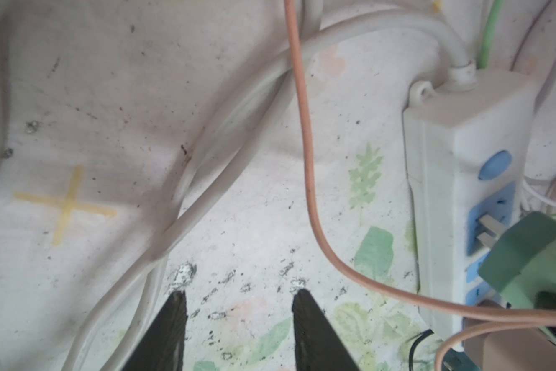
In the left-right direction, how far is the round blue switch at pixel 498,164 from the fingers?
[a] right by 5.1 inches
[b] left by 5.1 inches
a

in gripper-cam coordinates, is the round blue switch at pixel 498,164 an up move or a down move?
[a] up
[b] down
a

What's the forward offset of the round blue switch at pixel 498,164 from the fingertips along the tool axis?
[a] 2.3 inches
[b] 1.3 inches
a

